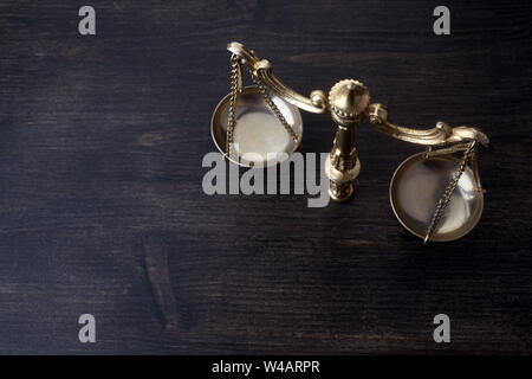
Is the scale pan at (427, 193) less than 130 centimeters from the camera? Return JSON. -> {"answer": true}
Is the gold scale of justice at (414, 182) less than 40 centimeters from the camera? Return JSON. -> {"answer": false}
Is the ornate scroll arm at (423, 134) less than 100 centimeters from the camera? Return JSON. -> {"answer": true}
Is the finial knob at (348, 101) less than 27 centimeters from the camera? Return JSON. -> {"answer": false}
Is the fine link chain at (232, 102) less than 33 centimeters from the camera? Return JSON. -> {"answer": false}
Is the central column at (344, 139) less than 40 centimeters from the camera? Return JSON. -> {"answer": false}
